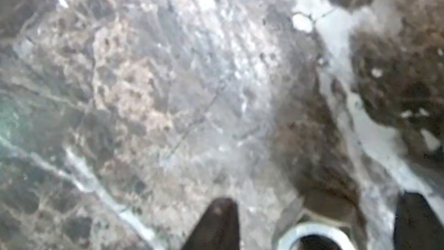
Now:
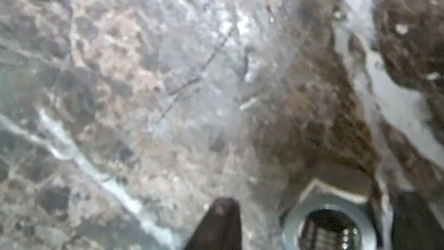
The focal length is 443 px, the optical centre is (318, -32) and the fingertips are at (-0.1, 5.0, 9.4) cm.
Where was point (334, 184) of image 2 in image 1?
[323, 212]
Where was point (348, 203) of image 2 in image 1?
[335, 229]
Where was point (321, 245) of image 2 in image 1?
out of view
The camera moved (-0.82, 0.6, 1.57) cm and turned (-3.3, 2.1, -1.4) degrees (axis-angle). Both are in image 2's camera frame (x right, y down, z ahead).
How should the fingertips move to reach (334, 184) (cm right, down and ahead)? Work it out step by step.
In image 1: (323, 212)
Lens distortion: small
Without the rotation = (323, 212) rotated by (3.3, -2.1, 1.4) degrees = (301, 180)
Shift in x = 301 - 334 = -33 px
Pixels from centre = 301 - 318 = -17 px
Depth = (focal length * move right - pixels from centre * move ahead) / shift = (443 * (-0.82) - (-17) * 1.57) / (-33) = (-363.26 - (-26.69)) / (-33) = -336.57 / (-33) = 10.2 cm
Right of the camera: about 0.4 cm
Down from the camera: about 4.7 cm
Offset = (right, down, depth) - fingertips = (0.4, 4.7, 10.2) - (-0.1, 5.0, 9.4) = (0.5, -0.3, 0.8) cm
Would closing now pinch that exact spot? maybe
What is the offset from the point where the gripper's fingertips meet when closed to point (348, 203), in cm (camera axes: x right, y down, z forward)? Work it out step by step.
In image 1: (335, 229)
Lens distortion: small
Without the rotation = (335, 229) rotated by (3.3, -2.1, 1.4) degrees = (313, 196)
Shift in x = 313 - 348 = -35 px
Pixels from centre = 313 - 318 = -5 px
Depth = (focal length * move right - pixels from centre * move ahead) / shift = (443 * (-0.82) - (-5) * 1.57) / (-35) = (-363.26 - (-7.85)) / (-35) = -355.41 / (-35) = 10.2 cm
Right of the camera: about 0.7 cm
Down from the camera: about 5.0 cm
Offset = (right, down, depth) - fingertips = (0.7, 5.0, 10.2) - (-0.1, 5.0, 9.4) = (0.8, 0.0, 0.8) cm
Would closing now pinch that exact spot? maybe
